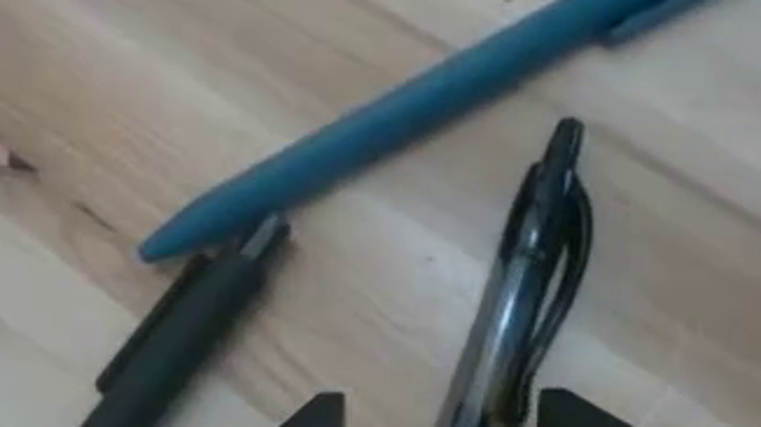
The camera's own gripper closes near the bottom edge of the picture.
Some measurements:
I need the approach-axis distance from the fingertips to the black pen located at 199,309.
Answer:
It's 2.4 cm.
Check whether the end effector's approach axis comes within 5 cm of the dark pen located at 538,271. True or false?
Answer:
true
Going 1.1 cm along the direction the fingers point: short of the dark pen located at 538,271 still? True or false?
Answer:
true
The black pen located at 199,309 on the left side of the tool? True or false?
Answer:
true
